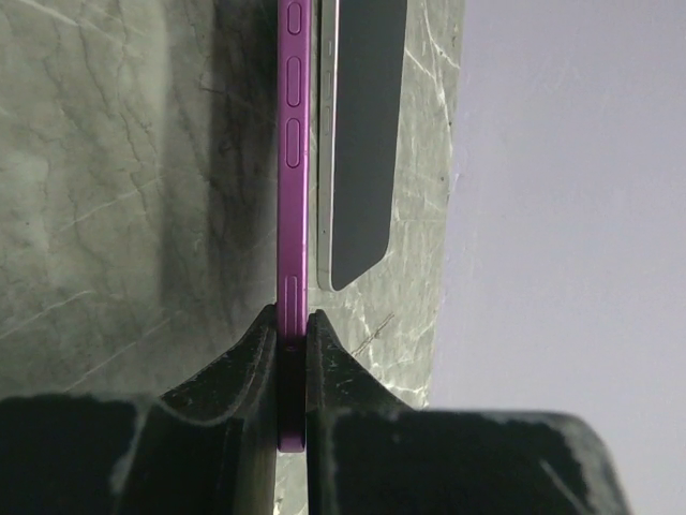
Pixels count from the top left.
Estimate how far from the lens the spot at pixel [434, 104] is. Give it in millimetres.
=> Around 335 millimetres
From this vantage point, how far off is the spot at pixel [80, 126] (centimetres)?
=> Around 10.7 centimetres
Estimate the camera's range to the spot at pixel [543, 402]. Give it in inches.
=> Around 17.5 inches
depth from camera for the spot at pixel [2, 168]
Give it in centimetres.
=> Around 9.3 centimetres
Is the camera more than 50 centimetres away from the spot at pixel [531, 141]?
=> No
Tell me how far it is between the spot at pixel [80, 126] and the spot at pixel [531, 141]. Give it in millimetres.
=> Around 345 millimetres
